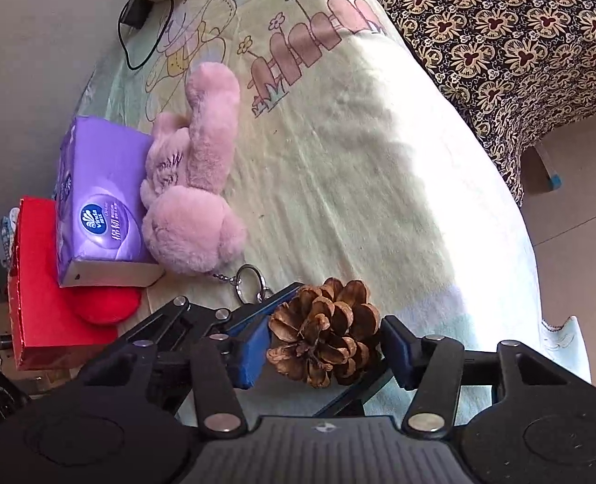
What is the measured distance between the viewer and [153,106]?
1.149 ft

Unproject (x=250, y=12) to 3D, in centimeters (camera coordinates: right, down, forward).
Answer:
(-4.5, -19.6, 25.1)

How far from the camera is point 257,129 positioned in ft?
0.747

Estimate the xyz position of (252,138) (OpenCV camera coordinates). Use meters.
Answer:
(-0.031, -0.070, 0.230)

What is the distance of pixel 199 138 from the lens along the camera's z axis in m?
0.206

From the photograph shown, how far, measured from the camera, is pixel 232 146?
217 mm

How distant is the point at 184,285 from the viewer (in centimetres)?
27.1

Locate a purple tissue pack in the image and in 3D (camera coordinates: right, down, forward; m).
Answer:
(97,204), at (-0.159, -0.029, 0.241)

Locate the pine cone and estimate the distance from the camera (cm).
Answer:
[326, 334], 12.8 cm

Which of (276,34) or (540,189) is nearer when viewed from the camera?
(276,34)

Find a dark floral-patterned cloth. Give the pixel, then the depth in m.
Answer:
(536, 17), 0.203 m

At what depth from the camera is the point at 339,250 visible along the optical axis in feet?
0.588

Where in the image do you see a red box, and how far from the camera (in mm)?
[42,297], 314 mm

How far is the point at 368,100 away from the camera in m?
0.173

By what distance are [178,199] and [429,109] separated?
156 mm

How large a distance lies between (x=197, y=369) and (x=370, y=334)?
0.070m

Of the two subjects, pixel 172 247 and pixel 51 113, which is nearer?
pixel 172 247

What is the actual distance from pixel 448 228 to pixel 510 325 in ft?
0.188

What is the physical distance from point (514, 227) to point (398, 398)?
110 millimetres

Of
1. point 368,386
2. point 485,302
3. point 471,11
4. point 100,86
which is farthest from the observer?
point 100,86

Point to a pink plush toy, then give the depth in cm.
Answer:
(196, 185), 21.3 cm

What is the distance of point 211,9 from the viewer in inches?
11.74
